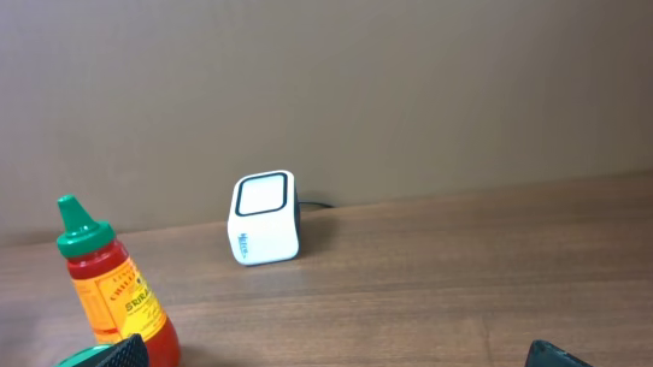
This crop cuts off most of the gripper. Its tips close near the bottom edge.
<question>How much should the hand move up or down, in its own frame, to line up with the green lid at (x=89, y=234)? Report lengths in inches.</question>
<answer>Shift 2.7 inches down.</answer>
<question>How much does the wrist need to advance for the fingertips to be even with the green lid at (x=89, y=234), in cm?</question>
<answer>Around 19.7 centimeters forward.</answer>
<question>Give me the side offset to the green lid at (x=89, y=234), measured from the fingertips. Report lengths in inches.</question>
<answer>Looks like 7.6 inches left.</answer>
